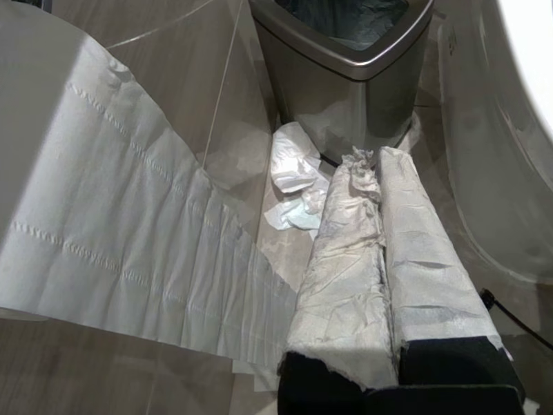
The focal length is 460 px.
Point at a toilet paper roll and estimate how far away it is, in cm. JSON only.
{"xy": [63, 219], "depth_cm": 14.8}
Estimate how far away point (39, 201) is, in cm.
14.0
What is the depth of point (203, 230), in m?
0.266
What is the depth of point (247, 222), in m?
0.704
